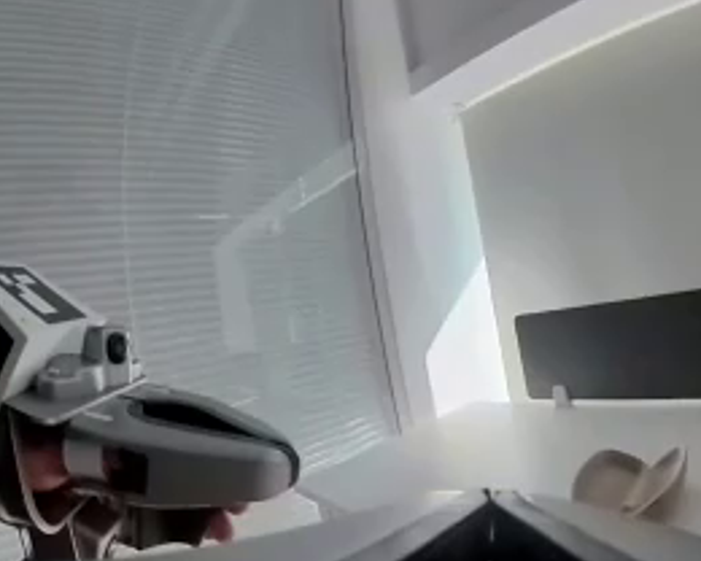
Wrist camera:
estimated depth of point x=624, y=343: 74.3cm
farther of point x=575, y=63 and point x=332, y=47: point x=332, y=47
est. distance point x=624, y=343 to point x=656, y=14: 90.0cm
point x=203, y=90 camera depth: 97.2cm
